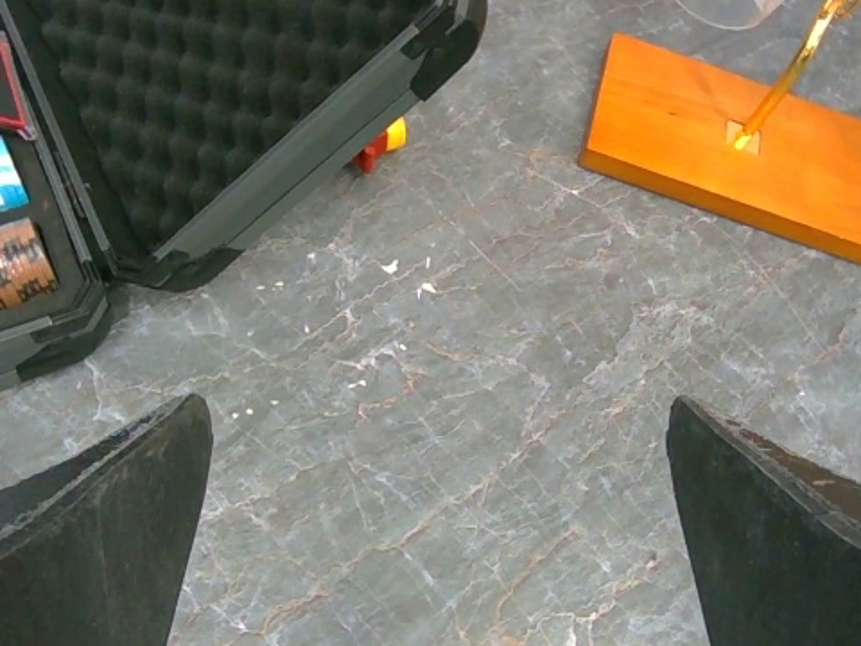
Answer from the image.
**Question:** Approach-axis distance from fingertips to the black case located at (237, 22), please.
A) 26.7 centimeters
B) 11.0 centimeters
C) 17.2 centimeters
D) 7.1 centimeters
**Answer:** A

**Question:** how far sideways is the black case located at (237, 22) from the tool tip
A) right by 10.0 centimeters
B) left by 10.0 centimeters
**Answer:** B

